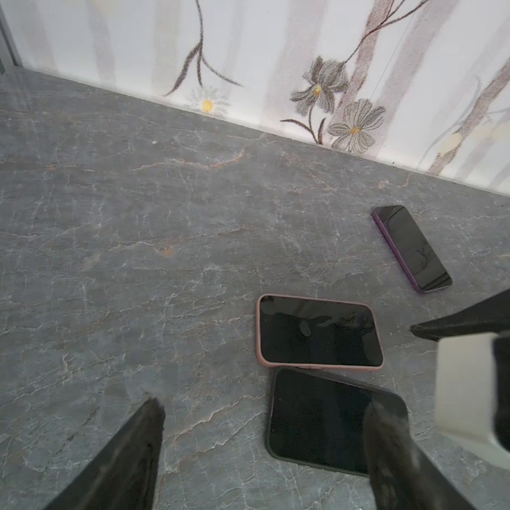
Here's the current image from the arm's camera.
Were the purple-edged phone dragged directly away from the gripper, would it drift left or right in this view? Right
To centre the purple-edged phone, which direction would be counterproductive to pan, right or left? Left
